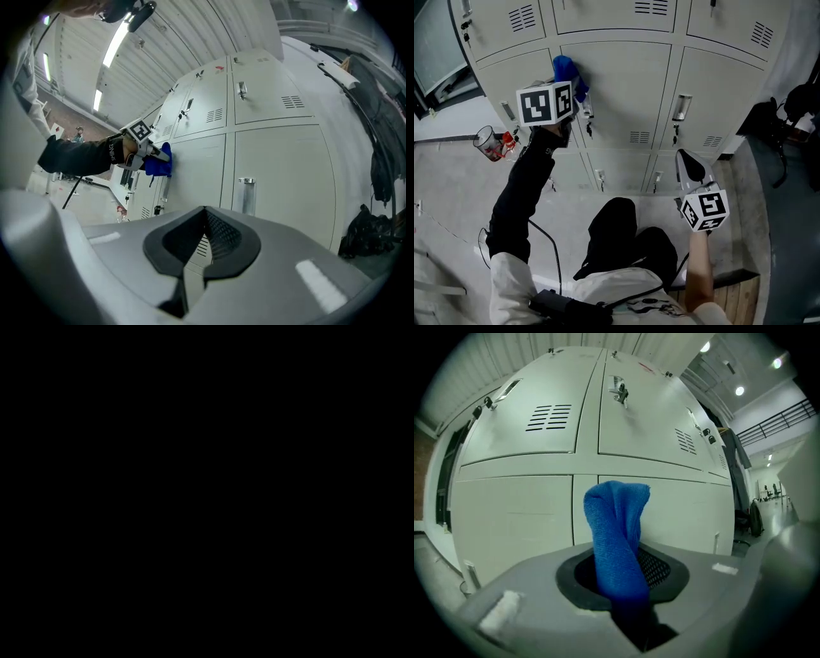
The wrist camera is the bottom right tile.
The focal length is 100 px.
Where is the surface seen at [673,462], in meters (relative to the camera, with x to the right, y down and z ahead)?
(0.098, -0.055, 0.149)

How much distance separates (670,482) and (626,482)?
7.7 cm

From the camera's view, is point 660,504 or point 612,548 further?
point 660,504

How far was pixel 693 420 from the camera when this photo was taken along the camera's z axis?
214mm

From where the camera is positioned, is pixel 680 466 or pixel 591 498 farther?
pixel 680 466

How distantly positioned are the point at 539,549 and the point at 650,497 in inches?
5.86

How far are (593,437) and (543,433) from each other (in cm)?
6.5

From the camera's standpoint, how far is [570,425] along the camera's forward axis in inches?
4.03

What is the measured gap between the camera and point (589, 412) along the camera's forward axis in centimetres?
11.2

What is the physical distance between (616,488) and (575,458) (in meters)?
0.059

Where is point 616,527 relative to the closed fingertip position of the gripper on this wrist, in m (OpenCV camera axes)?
(-0.009, -0.026, -0.032)

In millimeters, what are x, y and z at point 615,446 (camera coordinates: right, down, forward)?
(-3, -62, 118)

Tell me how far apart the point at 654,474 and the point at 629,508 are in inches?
2.83

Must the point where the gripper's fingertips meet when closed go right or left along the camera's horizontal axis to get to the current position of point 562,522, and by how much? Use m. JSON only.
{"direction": "left", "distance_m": 0.066}

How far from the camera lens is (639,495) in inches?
3.54

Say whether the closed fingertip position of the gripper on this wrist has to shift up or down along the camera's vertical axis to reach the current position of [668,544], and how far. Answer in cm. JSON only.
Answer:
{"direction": "down", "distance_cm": 2.4}

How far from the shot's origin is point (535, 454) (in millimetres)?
87

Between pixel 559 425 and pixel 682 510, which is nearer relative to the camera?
pixel 559 425

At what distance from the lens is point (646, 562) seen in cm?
7.5

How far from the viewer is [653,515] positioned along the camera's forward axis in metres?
0.124

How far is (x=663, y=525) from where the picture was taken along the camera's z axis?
0.128 metres

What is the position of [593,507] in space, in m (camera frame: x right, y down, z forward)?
(-0.022, 0.011, 0.084)

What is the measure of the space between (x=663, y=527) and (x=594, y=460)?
0.421ft

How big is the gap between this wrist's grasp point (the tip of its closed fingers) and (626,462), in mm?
95

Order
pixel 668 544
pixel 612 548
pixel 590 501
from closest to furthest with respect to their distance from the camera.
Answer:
pixel 612 548 → pixel 590 501 → pixel 668 544

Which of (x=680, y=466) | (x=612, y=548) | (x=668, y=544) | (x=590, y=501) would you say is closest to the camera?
(x=612, y=548)

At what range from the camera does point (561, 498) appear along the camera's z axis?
93 mm
